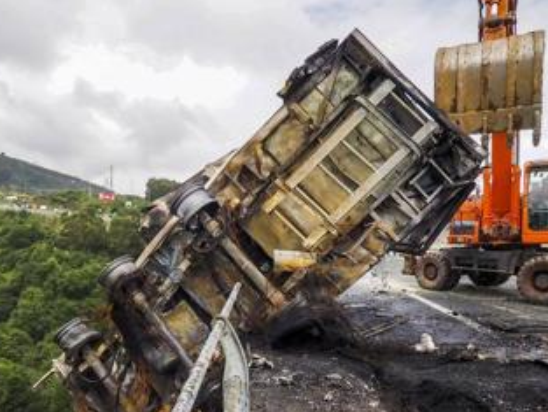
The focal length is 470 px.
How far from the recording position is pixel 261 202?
6195mm

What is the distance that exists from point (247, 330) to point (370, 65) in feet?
12.1

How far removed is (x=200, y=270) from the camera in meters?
5.42

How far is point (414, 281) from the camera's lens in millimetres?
16425

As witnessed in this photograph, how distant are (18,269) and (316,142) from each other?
6003 centimetres

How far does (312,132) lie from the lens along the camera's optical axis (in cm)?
630

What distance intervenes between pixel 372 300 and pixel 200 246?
21.8 feet

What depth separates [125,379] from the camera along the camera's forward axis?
4.76 metres

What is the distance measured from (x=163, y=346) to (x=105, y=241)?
6426 centimetres

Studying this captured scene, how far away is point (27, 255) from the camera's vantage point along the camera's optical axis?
61397 millimetres

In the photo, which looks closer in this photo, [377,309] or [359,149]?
[359,149]

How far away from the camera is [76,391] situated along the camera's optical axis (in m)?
4.65

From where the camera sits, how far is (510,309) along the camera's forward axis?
970 centimetres

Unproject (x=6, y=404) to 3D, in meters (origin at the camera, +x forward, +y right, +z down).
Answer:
(31.46, -19.22, 14.18)

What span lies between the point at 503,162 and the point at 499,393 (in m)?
7.72

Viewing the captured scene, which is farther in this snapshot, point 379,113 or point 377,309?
point 377,309

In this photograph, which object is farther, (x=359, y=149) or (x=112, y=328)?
(x=359, y=149)

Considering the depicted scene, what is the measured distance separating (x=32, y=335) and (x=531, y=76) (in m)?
49.5

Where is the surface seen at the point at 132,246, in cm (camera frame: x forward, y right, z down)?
(6311, -1945, 559)

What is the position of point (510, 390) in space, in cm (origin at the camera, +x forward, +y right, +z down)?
(447, 220, 174)

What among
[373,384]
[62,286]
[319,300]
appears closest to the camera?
[373,384]

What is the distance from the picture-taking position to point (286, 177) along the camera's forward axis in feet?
20.7

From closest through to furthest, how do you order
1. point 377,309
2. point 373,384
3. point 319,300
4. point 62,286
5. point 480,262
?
point 373,384
point 319,300
point 377,309
point 480,262
point 62,286
